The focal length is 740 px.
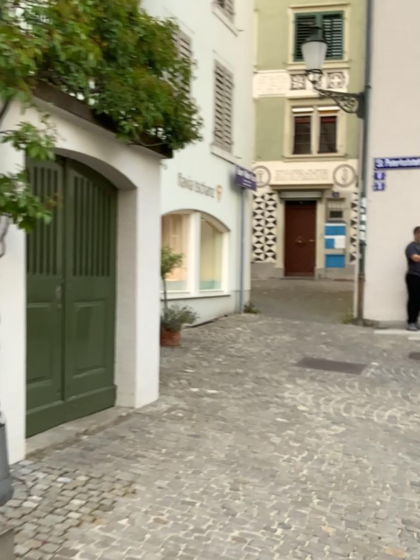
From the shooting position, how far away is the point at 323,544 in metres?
3.57

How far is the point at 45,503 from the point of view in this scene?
3774 millimetres

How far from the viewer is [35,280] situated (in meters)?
4.65

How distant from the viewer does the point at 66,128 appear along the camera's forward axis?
15.9 ft

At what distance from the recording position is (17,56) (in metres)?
3.67

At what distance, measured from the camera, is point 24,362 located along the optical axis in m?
4.41

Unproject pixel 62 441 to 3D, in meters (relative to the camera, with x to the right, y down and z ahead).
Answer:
(-0.98, 1.08, 4.87)

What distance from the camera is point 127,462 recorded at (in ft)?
15.0

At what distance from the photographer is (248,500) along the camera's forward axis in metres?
4.08

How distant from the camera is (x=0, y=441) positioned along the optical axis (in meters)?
3.88
